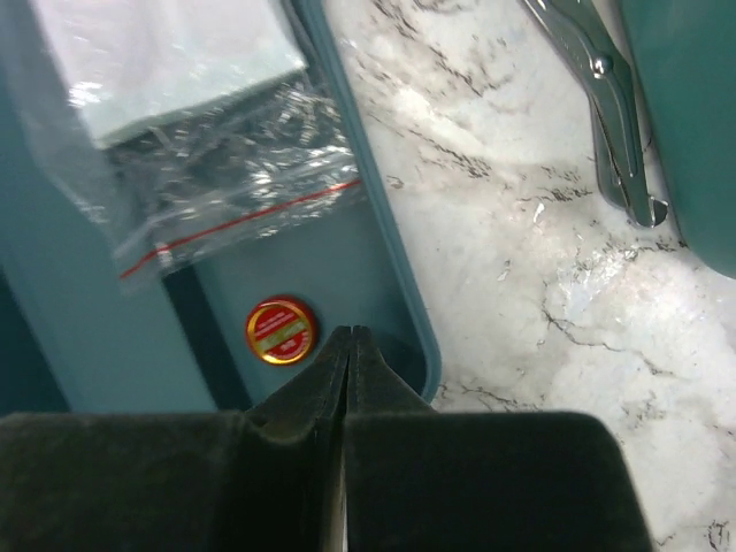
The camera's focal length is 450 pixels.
Question: What distance is there between the surface at (482,301) and the surface at (480,121)?
Answer: The distance is about 6.3 centimetres.

Question: Compute the depth of the surface at (462,18) in camera coordinates.
Answer: The surface at (462,18) sits about 14.8 centimetres away.

Question: In the actual world, the surface at (286,324) is how far from the surface at (462,18)?
Answer: 12.1 centimetres

Question: What distance separates the surface at (480,121) from the camera?
Answer: That's 15.4 centimetres.

Question: Guess how far the surface at (132,214) is from the lens.
Answer: About 15.7 centimetres from the camera.

Question: From the camera, how far is the surface at (286,324)?
Answer: Roughly 16.6 centimetres from the viewpoint.

